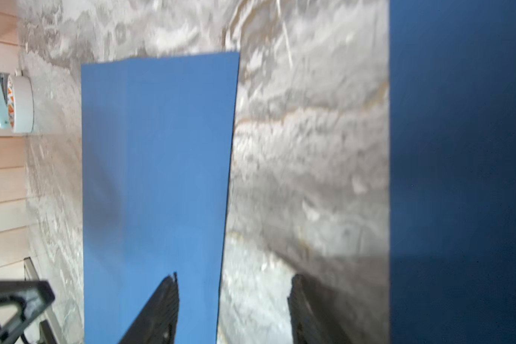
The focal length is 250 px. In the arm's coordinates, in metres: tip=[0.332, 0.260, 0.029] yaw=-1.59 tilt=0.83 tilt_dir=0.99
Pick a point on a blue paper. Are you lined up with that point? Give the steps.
Blue paper: at (158, 106)
Spot straight below the gripper: (266, 274)
Offset right in the image ≈ -0.080 m
Offset up in the image ≈ 0.070 m
Image right, in the arm's axes = (cos(yaw), sin(yaw)) = (cos(-1.59), sin(-1.59)) = (-0.019, -1.000)
Image up, in the arm's axes = (-sin(yaw), cos(yaw)) = (1.000, -0.019)
Move = offset right × image right + offset up × image up = -0.080 × (-0.019, -1.000) + 0.070 × (1.000, -0.019) = (0.072, 0.079) m
Goal = tip + move = (0.332, 0.260) + (0.072, 0.079) = (0.404, 0.339) m
Distance to move = √(0.072² + 0.079²) = 0.107 m
Lined up (within 0.02 m)? 0.107 ≥ 0.02, so no
